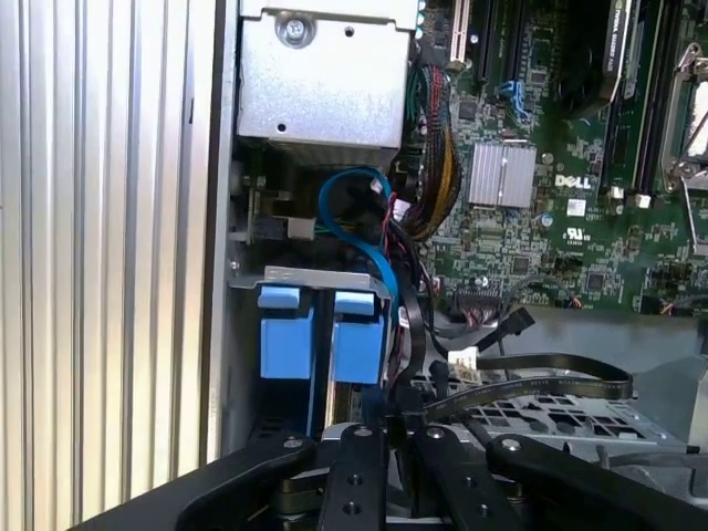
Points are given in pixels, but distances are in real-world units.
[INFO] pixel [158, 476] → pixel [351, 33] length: 36.0cm
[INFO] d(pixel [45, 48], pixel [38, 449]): 30.9cm
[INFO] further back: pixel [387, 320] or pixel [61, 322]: pixel [61, 322]
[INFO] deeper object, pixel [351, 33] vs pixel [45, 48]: pixel [45, 48]
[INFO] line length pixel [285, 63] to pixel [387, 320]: 11.0cm
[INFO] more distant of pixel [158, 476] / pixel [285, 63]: pixel [158, 476]
